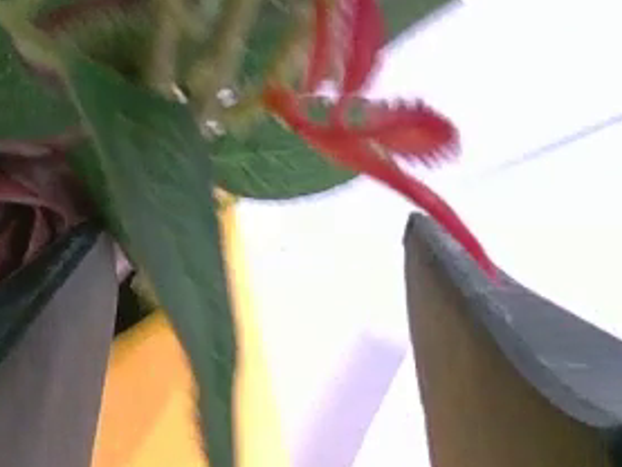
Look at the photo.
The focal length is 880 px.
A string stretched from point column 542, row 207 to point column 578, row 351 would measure 0.49m.
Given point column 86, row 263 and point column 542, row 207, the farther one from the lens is point column 542, row 207.
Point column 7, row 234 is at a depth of 0.13m.
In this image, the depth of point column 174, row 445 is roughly 0.20m.
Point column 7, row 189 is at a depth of 0.12m.
